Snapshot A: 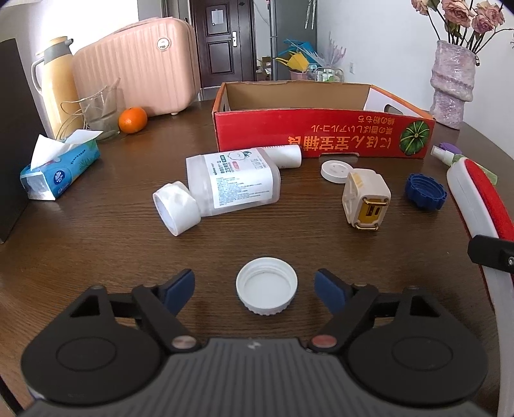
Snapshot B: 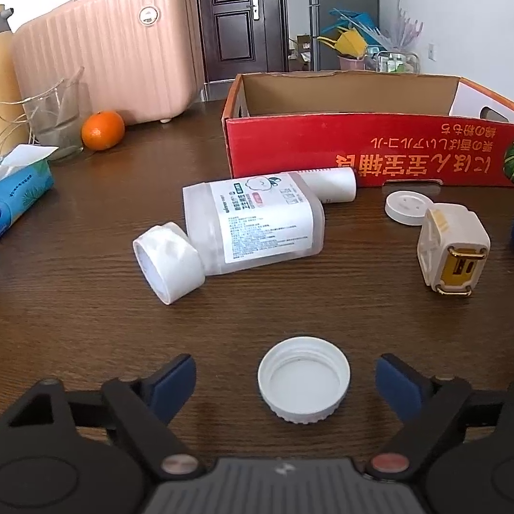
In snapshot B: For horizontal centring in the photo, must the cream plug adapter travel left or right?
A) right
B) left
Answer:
B
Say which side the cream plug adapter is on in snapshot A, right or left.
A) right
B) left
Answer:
A
